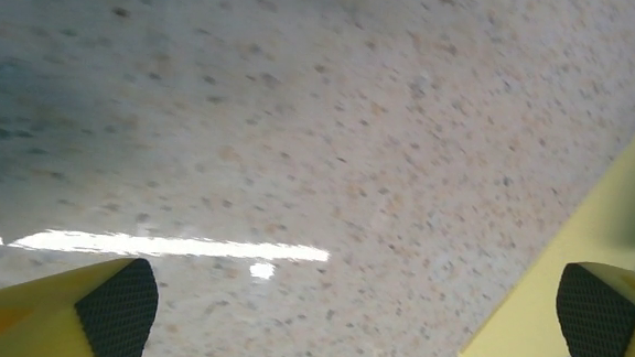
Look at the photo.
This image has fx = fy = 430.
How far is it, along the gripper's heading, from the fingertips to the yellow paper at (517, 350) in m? 0.093 metres.
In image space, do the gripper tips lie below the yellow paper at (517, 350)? No.
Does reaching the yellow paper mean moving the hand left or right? Right.
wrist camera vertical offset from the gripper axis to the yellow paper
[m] 0.154 metres down.
